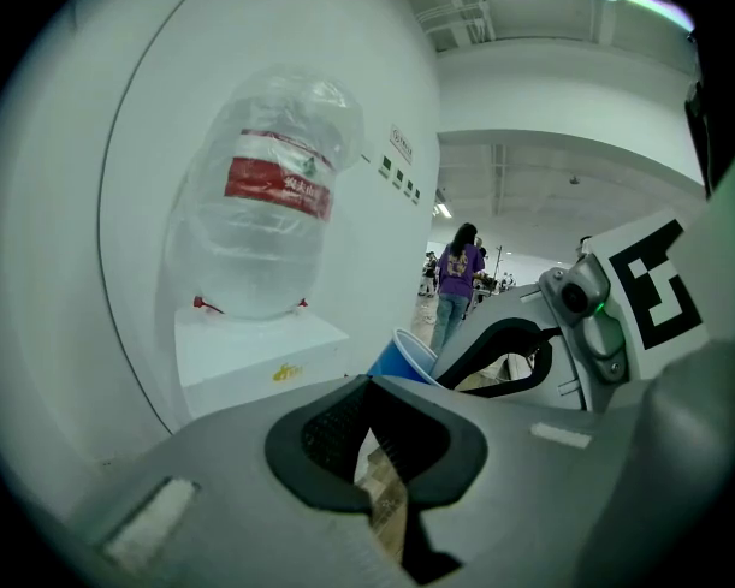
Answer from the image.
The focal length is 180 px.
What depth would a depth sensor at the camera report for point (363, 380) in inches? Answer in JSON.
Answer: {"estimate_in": 4.1}
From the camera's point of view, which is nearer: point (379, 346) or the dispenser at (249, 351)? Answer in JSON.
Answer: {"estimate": "dispenser at (249, 351)"}
